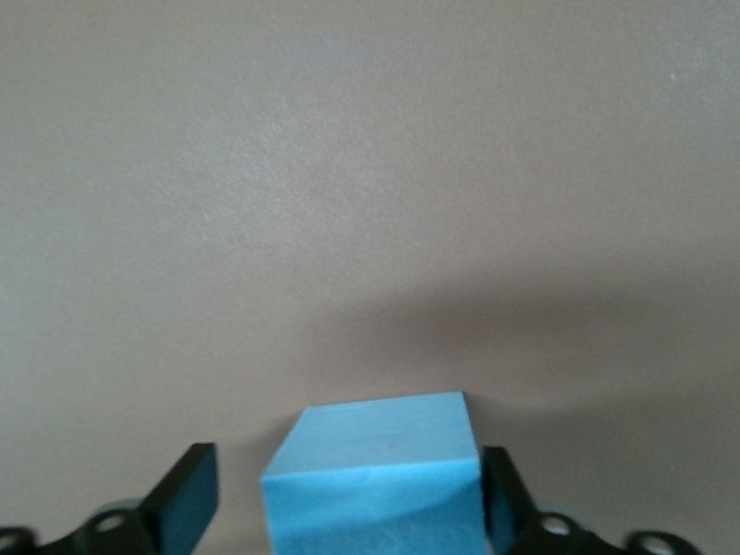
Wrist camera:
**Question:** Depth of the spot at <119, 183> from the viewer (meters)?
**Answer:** It's roughly 0.192 meters from the lens.

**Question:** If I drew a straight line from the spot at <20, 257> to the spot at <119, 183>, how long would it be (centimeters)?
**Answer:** roughly 5.2 centimeters

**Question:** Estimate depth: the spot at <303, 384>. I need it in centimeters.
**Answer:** About 19.1 centimeters.

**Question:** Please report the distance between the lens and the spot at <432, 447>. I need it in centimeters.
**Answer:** It's roughly 14.1 centimeters from the lens.

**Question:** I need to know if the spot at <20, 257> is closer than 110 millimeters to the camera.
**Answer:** No

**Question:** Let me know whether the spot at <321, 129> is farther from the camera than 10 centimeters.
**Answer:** Yes

